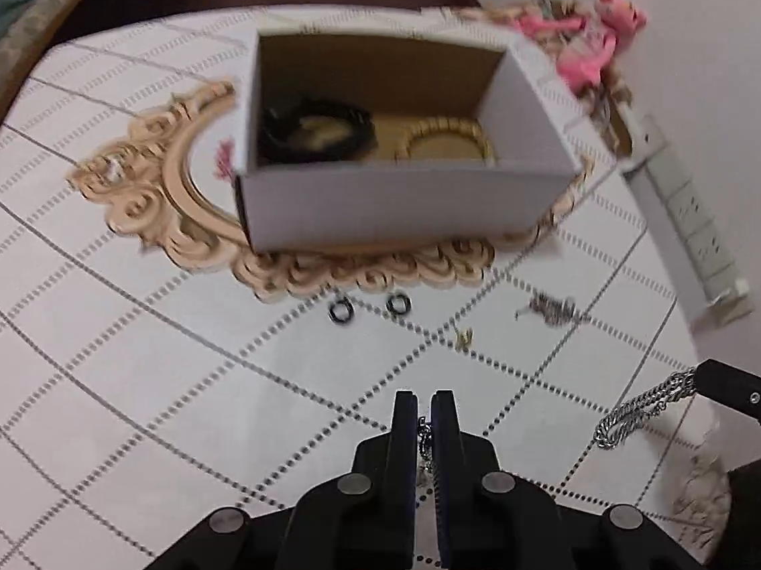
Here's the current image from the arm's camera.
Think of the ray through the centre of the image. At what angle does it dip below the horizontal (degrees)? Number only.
63
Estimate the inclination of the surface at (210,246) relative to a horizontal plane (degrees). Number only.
0
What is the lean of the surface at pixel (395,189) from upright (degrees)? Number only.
0
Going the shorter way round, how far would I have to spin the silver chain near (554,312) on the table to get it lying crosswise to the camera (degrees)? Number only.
9
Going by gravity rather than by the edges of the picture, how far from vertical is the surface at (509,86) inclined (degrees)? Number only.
2
